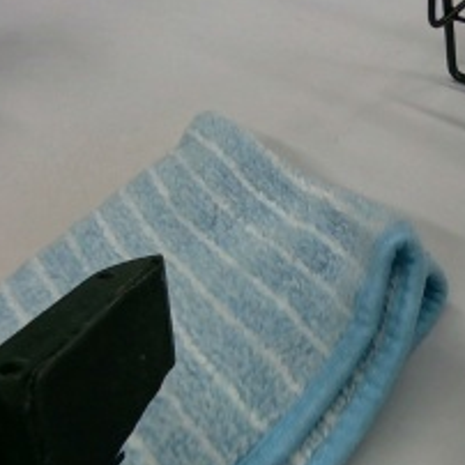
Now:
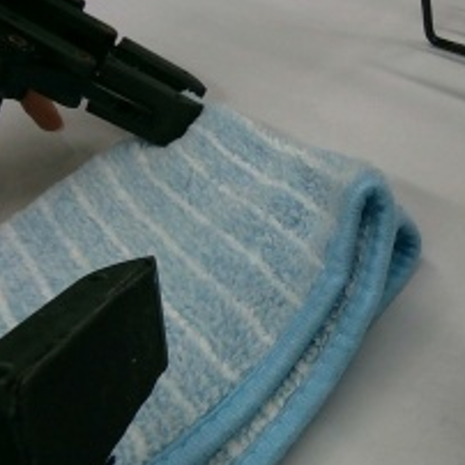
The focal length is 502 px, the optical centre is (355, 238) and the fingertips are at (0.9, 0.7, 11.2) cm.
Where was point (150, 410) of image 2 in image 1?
[179, 459]
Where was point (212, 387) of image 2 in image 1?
[241, 437]
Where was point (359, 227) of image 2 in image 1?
[388, 278]
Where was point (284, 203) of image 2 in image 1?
[311, 247]
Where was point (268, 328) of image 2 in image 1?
[296, 376]
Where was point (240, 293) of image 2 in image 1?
[268, 340]
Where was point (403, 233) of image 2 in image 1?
[431, 280]
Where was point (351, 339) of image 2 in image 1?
[379, 390]
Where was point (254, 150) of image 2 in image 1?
[280, 189]
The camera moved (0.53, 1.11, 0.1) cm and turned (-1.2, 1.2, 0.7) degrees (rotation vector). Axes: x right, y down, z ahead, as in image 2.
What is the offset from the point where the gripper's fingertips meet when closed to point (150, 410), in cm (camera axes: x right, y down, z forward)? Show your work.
Match in image 1: (179, 459)
Lens distortion: small
With the camera's turn undone = (179, 459) rotated by (1.2, -1.2, -0.7) degrees = (171, 450)
Shift in y = 450 - 410 = 40 px
Pixels from centre = 450 - 238 = 212 px
Depth = (focal length * move down - pixels from centre * move ahead) / shift = (502 * 1.11 - 212 * 0.1) / 40 = (557.22 - 21.2) / 40 = 536.02 / 40 = 13.4 cm
Right of the camera = (x - centre x) * depth / focal length = (150 - 355) * 13.4 / 502 = -5.5 cm
Down from the camera = (y - centre y) * depth / focal length = (410 - 238) * 13.4 / 502 = 4.6 cm
Offset = (right, down, depth) - fingertips = (-5.5, 4.6, 13.4) - (0.9, 0.7, 11.2) = (-6.4, 3.9, 2.2) cm
Would closing now pinch that exact spot? no
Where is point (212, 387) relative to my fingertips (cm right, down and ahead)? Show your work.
Match in image 1: (241, 437)
Lens distortion: small
With the camera's turn undone = (241, 437) rotated by (1.2, -1.2, -0.7) degrees = (233, 427)
Shift in y = 427 - 387 = 40 px
Pixels from centre = 427 - 238 = 189 px
Depth = (focal length * move down - pixels from centre * move ahead) / shift = (502 * 1.11 - 189 * 0.1) / 40 = (557.22 - 18.9) / 40 = 538.32 / 40 = 13.5 cm
Right of the camera = (x - centre x) * depth / focal length = (212 - 355) * 13.5 / 502 = -3.8 cm
Down from the camera = (y - centre y) * depth / focal length = (387 - 238) * 13.5 / 502 = 4.0 cm
Offset = (right, down, depth) - fingertips = (-3.8, 4.0, 13.5) - (0.9, 0.7, 11.2) = (-4.7, 3.3, 2.3) cm
Would closing now pinch that exact spot? no
